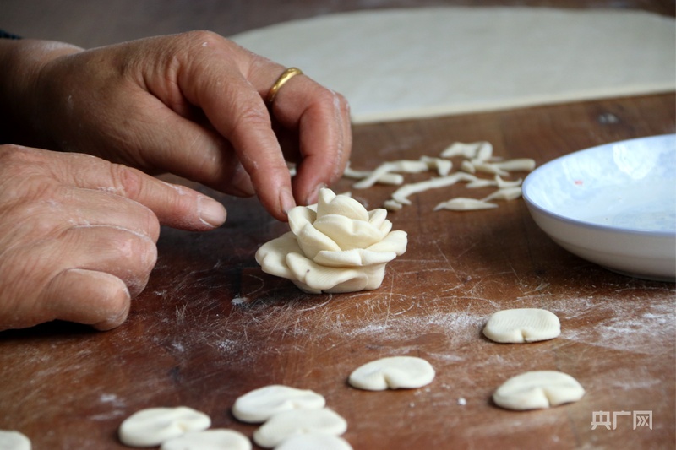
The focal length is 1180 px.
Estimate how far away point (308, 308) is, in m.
0.616
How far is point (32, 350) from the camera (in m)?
0.589
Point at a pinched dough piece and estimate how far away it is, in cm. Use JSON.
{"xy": [275, 403], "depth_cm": 52.6}
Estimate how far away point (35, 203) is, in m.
0.595
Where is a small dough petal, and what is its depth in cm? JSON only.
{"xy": [537, 391], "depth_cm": 51.7}
